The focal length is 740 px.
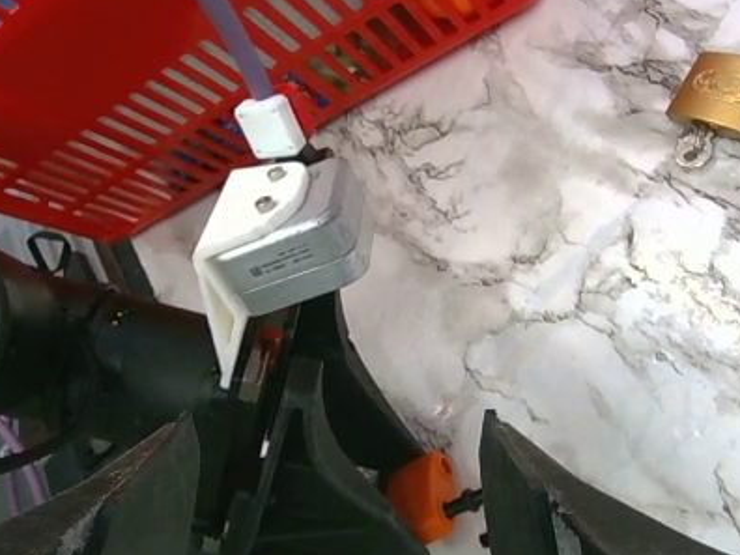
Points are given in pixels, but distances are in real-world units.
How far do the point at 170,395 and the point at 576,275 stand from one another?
18.9 cm

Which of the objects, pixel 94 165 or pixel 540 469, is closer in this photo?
pixel 540 469

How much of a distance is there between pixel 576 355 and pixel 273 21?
0.743 ft

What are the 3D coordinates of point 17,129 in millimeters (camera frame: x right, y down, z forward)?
(-208, -87, 439)

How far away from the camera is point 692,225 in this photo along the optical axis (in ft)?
1.03

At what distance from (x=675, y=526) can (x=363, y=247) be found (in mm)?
166

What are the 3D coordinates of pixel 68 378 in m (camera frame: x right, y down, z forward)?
(-0.105, 0.035, 0.252)

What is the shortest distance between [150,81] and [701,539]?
0.36 metres

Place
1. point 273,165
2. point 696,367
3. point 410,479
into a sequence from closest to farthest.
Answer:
point 273,165
point 696,367
point 410,479

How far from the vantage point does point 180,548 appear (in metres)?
0.12

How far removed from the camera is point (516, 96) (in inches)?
15.62

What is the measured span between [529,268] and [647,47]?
11.8cm

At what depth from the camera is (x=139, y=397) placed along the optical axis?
254 millimetres

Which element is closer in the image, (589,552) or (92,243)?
(589,552)

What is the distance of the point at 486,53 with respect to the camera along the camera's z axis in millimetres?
421

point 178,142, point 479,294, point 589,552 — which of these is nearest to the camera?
point 589,552

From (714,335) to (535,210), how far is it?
10.8 centimetres

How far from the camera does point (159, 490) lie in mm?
118

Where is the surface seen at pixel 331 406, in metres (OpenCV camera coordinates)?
(-0.017, 0.057, 0.318)

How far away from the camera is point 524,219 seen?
0.37m

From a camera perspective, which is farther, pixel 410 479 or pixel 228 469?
pixel 410 479

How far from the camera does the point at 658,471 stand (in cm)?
28.4

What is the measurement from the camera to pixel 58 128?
44.5 centimetres
